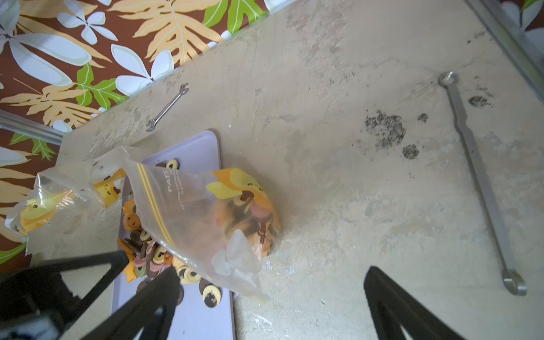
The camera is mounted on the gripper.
Query: What's the z-distance of pixel <102, 83> from the camera? Give it in cm.
Result: 56.8 cm
Query: From this vantage point, how far off is pixel <347, 152>? Give it in cm.
Result: 28.6 cm
Query: Pixel <393, 29> and pixel <398, 286>: which one is nearer to the camera?
Result: Pixel <398, 286>
Query: I'd like the distance from the camera to pixel <423, 227>. Give it in cm.
Result: 22.8 cm
Query: i need the depth for pixel <61, 247>
Give it in cm.
Result: 50.5 cm
Query: camera to pixel <120, 135> distance pls
Give it in cm.
Result: 54.1 cm
